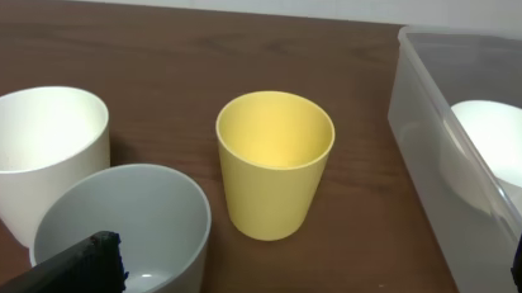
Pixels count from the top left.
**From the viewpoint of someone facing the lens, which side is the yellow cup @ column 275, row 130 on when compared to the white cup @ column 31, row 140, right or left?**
left

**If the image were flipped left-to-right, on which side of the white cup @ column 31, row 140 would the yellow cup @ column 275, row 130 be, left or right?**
left

